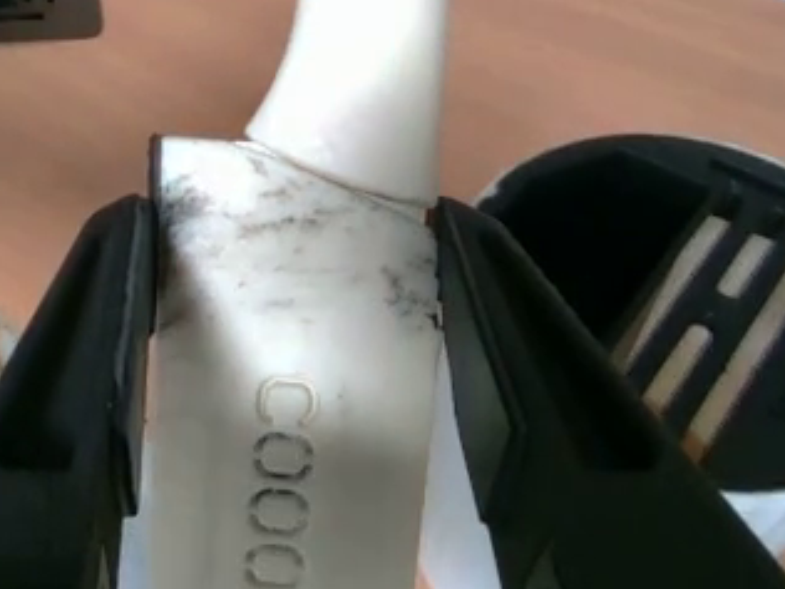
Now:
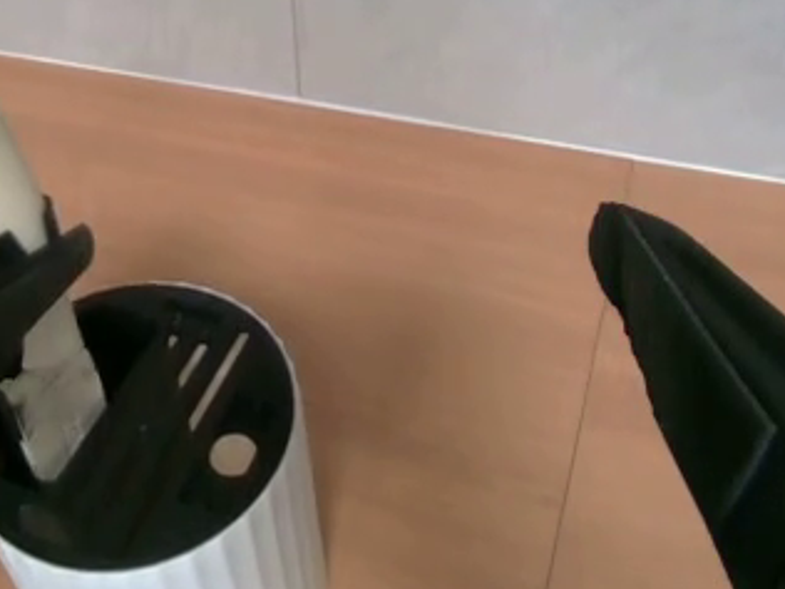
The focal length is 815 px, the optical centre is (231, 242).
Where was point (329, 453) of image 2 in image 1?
hidden
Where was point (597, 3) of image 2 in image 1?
out of view
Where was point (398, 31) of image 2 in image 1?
out of view
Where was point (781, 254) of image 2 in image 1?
out of view
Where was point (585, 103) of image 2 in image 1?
out of view
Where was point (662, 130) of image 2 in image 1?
out of view
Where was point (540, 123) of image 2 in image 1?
out of view
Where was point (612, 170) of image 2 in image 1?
out of view
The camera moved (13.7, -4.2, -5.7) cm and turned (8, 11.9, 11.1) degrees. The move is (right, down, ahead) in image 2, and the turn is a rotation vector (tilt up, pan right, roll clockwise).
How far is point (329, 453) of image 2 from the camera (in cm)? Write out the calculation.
Match in image 1: hidden, so can't triangulate
Estimated depth: about 54.8 cm
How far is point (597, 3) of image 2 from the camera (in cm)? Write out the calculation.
Match in image 1: out of view, so can't triangulate
Estimated depth: about 65.2 cm
